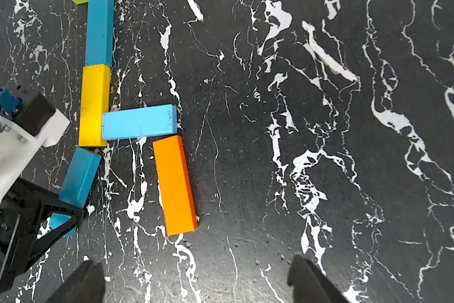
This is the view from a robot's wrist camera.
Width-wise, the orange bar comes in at 3.2 centimeters.
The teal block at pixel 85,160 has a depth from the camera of 30.8 centimeters.
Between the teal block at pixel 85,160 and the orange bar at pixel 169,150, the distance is 10.2 centimeters.
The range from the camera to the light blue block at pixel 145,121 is 29.4 centimeters.
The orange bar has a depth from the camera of 28.0 centimeters.
